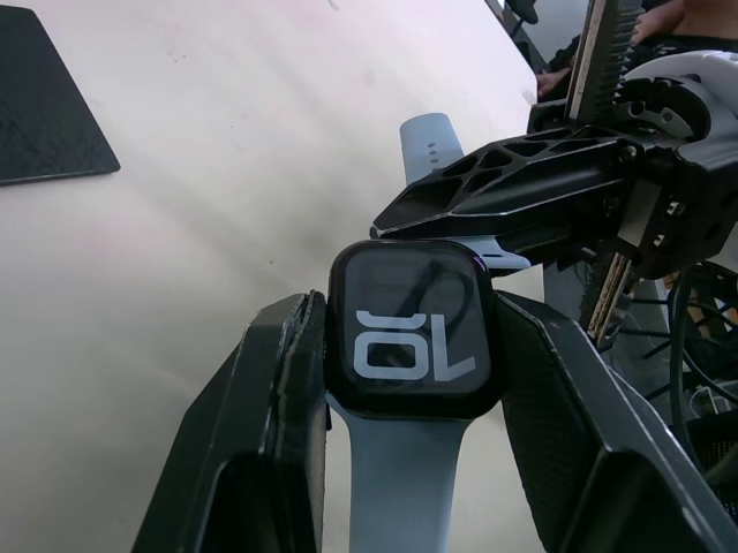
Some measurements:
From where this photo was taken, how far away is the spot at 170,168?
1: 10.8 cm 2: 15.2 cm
2
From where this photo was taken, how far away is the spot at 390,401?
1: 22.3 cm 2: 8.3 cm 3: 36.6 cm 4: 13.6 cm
2
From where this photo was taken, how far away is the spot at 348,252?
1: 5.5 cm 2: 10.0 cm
2
